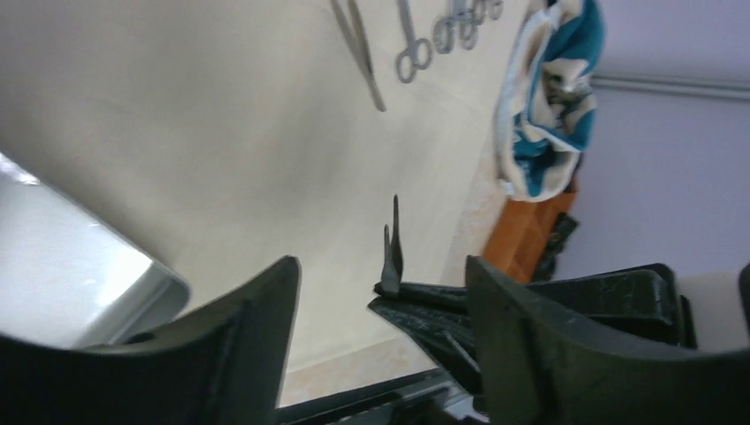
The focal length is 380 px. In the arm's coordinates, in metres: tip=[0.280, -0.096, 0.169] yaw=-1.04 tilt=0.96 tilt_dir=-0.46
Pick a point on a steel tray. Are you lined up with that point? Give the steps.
Steel tray: at (71, 266)
Spot straight below the gripper: (200, 183)
Error right in the picture ~ -0.073 m
Error up in the picture ~ -0.026 m
Picture right, in the arm's axes = (cos(yaw), sin(yaw)) = (cos(-1.04), sin(-1.04)) = (0.506, -0.862)
Picture up, in the arm's axes = (-sin(yaw), cos(yaw)) = (0.862, 0.506)
Move = error right * picture right + error up * picture up = -0.073 * (0.506, -0.862) + (-0.026) * (0.862, 0.506) = (-0.059, 0.050) m
Goal = tip + move = (0.280, -0.096) + (-0.059, 0.050) = (0.221, -0.046) m
Length of the move = sqrt((-0.059)**2 + 0.050**2) = 0.077 m
Lined up (within 0.02 m)? 0.077 >= 0.02, so no
